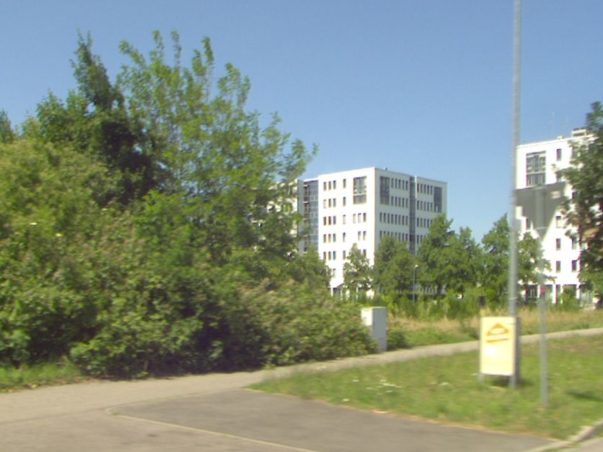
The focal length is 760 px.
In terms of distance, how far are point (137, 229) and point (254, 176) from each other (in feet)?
16.9

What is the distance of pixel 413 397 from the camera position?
11404mm

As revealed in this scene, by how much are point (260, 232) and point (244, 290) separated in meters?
3.48

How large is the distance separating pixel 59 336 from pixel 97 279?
1273mm

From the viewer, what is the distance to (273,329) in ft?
55.7

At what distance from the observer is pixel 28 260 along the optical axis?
45.7 feet

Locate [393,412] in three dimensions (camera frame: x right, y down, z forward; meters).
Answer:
(1.27, 2.50, 10.47)

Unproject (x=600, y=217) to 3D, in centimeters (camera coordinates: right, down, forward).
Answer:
(820, -17, 2181)

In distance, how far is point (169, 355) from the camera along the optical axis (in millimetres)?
15314

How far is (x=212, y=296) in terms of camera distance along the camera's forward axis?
14900 mm

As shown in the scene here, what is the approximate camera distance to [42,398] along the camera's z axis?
36.3 feet

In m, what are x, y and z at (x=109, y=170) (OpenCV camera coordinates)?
(-5.33, -1.48, 20.85)

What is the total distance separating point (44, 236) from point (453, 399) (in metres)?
8.07

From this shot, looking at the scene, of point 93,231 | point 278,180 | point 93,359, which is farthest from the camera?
point 278,180

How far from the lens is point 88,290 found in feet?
45.7

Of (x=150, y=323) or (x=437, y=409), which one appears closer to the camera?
(x=437, y=409)

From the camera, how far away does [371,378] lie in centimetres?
1345

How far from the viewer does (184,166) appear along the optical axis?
20417mm

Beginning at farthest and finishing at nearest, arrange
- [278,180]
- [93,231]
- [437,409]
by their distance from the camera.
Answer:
[278,180], [93,231], [437,409]

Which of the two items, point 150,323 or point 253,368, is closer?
point 150,323

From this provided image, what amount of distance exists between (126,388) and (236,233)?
775 cm

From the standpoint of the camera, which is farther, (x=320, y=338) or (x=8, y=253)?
(x=320, y=338)

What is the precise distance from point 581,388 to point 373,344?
8091 millimetres
